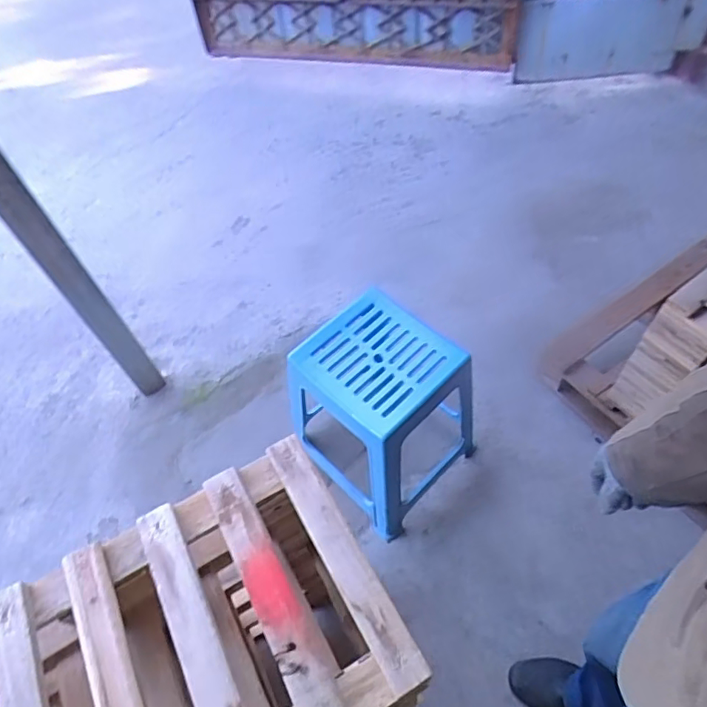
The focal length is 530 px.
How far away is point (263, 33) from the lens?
5.840ft

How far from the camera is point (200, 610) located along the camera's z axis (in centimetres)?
65.5

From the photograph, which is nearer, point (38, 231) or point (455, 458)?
point (38, 231)

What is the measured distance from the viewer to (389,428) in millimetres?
1013

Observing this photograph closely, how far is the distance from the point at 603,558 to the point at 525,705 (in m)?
0.356

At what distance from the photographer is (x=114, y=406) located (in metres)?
1.535

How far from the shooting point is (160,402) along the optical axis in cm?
154.0

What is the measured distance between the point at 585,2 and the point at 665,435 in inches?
83.49

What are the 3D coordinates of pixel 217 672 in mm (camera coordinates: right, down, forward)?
(-157, 368, 616)

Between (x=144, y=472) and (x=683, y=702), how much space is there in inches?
51.48

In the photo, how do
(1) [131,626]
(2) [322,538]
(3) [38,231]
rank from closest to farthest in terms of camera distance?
(2) [322,538] < (1) [131,626] < (3) [38,231]

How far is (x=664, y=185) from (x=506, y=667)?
1.591m

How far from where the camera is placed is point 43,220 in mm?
1073

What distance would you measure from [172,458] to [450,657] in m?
0.848

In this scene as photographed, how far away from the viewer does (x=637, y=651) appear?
21.19 inches

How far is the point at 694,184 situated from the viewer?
175.7cm

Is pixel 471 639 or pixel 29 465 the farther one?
pixel 29 465

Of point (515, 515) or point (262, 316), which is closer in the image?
point (515, 515)

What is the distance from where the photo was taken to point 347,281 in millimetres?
1730

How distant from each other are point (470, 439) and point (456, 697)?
56.7cm

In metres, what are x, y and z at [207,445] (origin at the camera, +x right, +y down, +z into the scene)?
(-0.408, 0.257, 1.489)

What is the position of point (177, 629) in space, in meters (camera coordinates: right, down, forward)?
(-0.216, 0.338, 0.653)

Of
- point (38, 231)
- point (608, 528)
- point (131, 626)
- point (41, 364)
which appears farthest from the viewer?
point (41, 364)
